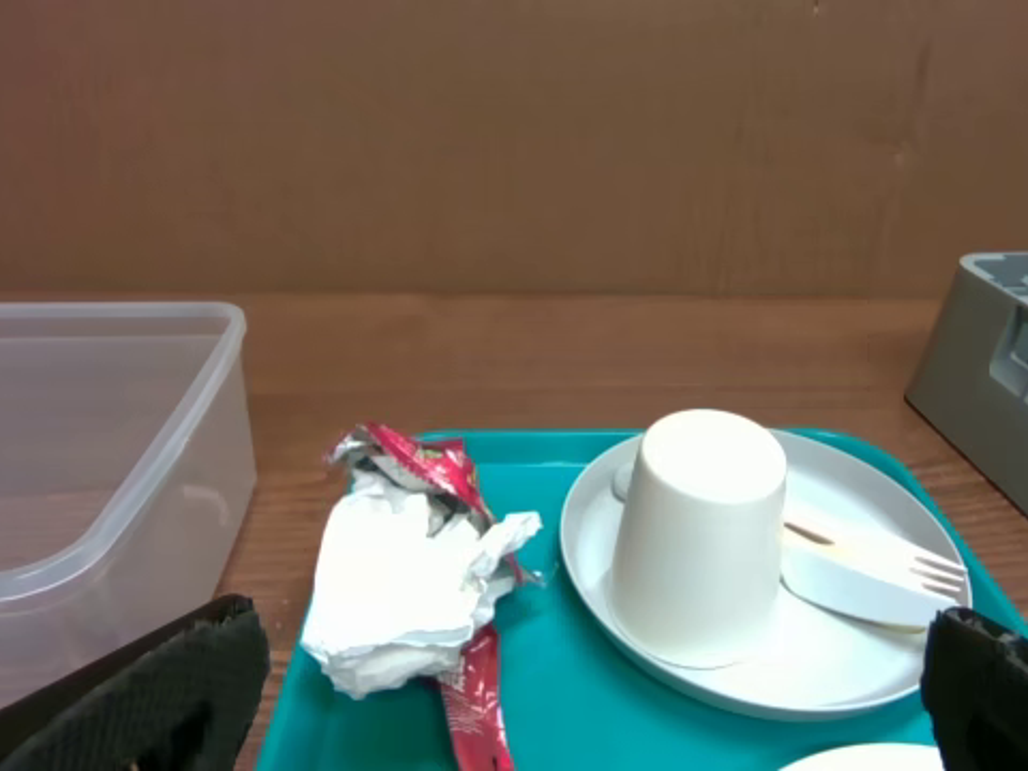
Query: Would cropping away the left half of the photo leave the part of the white plate at (836, 664) in it?
Result: Yes.
Query: If only the right half of the picture were blacked out, would the cup be mostly blacked out too?
Result: Yes.
Query: Does moving the cup to the image centre require increasing its x-coordinate?
Result: No.
